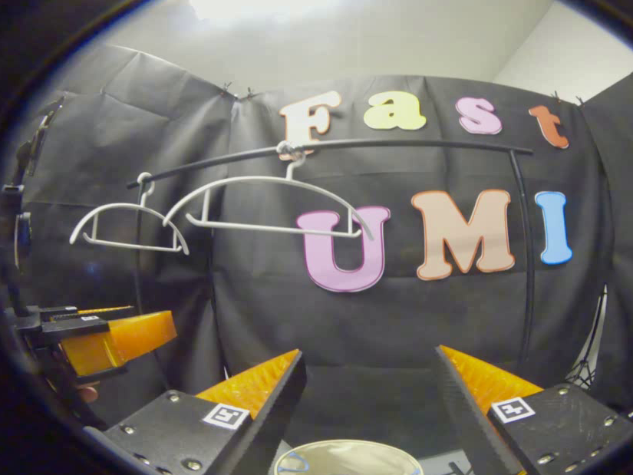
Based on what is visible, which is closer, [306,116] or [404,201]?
[404,201]

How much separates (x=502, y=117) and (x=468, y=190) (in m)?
0.502

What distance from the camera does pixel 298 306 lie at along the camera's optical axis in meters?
0.795

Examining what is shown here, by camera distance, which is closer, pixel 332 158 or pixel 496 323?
pixel 496 323

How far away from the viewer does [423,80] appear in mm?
839

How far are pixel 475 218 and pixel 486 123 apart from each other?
0.501m

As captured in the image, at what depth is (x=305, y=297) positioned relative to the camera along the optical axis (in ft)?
2.606

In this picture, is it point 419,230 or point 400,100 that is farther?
point 400,100

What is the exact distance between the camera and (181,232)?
29.41 inches

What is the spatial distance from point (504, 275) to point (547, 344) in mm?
380

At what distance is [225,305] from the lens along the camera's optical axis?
839mm

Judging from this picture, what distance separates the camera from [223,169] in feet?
2.927

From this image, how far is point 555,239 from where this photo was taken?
0.549 m

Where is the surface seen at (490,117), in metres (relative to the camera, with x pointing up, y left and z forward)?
(0.600, -0.685, 0.719)

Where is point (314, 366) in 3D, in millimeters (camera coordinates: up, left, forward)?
(-502, 25, 748)

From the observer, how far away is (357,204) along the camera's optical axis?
0.784 meters

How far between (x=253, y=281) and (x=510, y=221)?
0.911 meters

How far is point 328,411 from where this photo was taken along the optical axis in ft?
2.306

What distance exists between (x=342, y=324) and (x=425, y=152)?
72.3 cm

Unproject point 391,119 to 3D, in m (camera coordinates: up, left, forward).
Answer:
(0.527, -0.266, 0.822)

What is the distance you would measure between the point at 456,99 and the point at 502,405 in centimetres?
117.2
